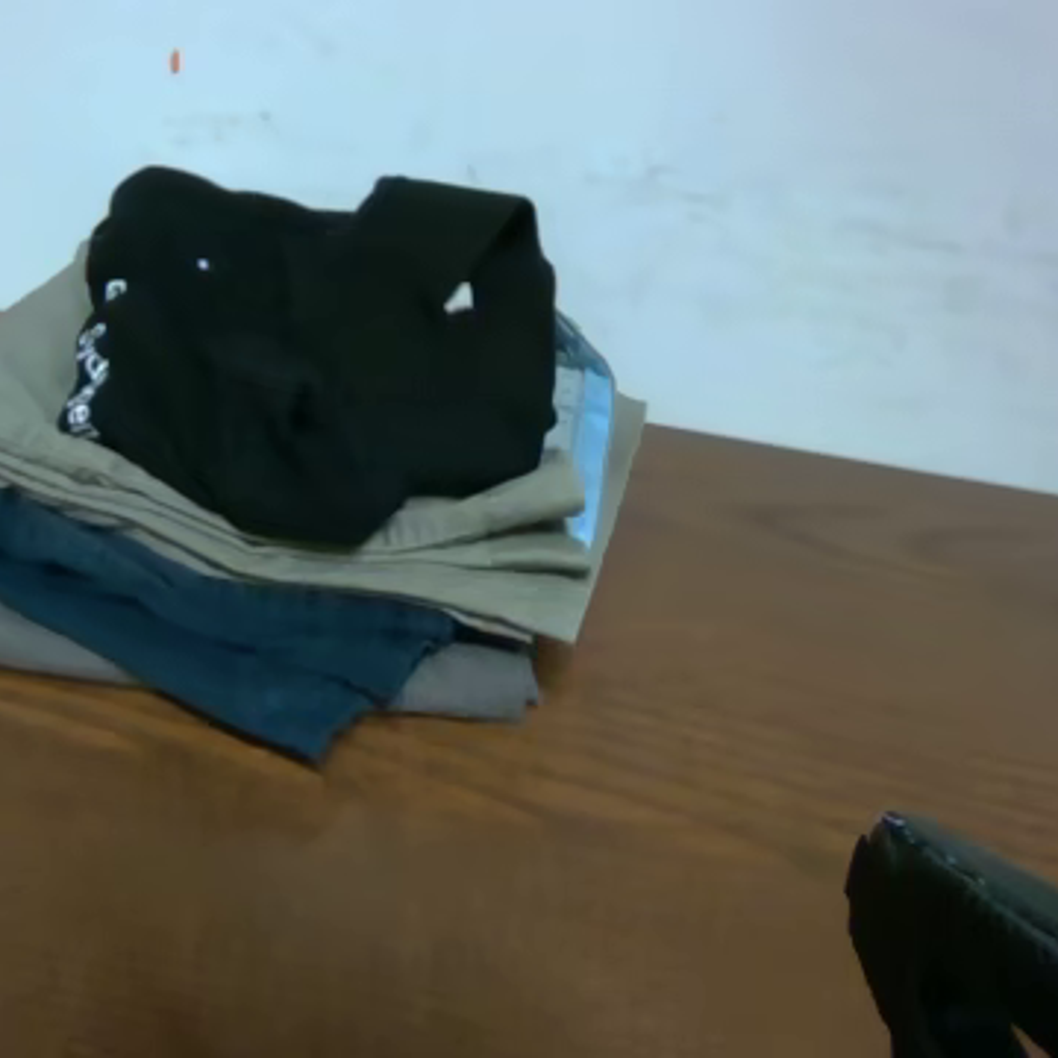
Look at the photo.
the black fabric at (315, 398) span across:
18 cm
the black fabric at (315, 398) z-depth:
34 cm
